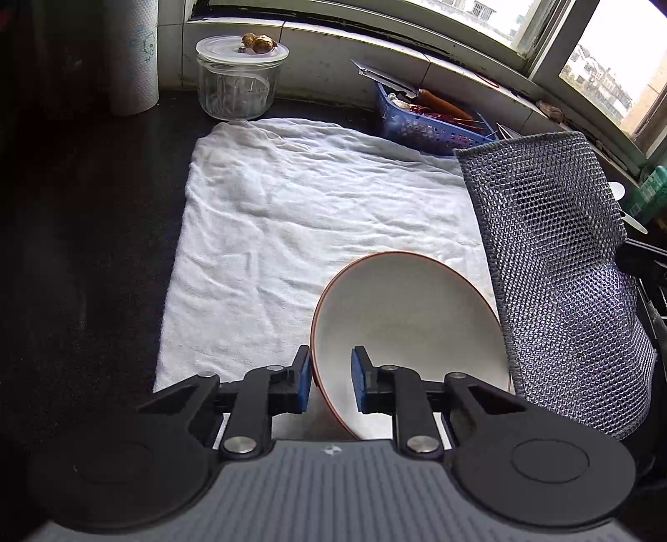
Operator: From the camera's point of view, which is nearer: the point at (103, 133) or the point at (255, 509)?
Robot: point at (255, 509)
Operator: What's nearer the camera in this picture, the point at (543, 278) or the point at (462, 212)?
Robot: point at (543, 278)
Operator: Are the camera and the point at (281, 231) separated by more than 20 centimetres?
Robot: Yes
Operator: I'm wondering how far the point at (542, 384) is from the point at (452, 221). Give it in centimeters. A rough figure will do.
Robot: 20
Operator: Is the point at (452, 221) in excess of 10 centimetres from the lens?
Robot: Yes
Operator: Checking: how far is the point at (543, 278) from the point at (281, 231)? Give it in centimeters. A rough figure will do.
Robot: 19
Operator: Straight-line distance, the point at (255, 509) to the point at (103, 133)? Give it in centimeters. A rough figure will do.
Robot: 40
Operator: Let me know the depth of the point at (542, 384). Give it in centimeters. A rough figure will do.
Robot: 13
